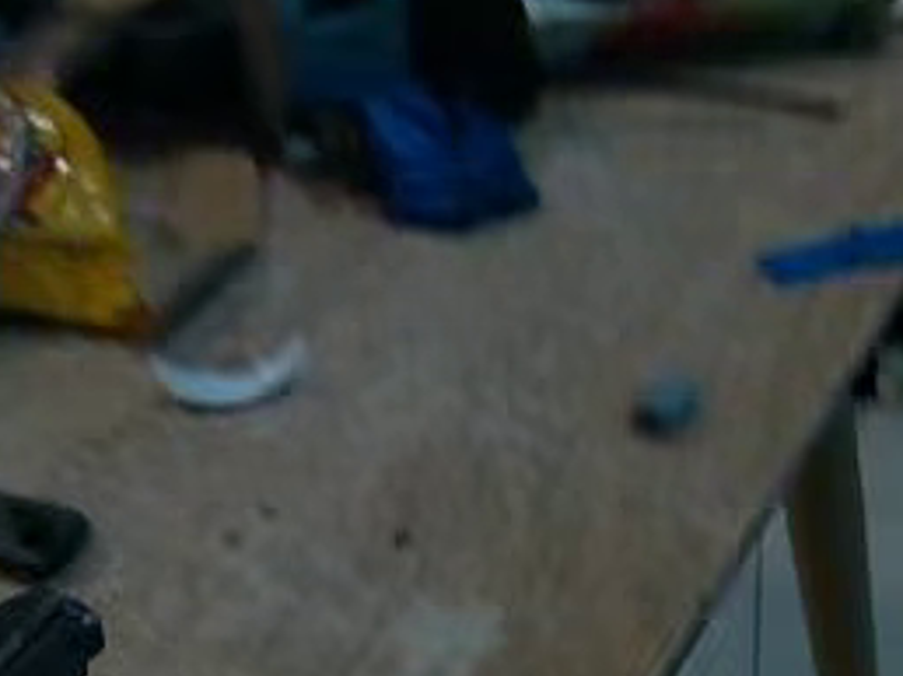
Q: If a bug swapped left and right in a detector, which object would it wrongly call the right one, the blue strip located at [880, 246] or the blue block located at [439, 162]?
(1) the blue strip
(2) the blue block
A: (2)
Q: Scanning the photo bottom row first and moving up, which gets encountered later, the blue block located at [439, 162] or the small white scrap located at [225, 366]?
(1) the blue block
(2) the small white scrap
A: (1)
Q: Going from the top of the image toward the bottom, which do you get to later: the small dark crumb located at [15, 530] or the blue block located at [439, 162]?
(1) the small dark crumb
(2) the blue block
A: (1)
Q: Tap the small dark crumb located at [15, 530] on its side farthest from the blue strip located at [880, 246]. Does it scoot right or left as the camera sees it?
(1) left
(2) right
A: (2)
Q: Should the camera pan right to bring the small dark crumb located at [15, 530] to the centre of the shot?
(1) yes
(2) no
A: (2)
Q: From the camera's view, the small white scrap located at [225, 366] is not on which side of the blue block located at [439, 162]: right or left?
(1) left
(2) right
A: (2)
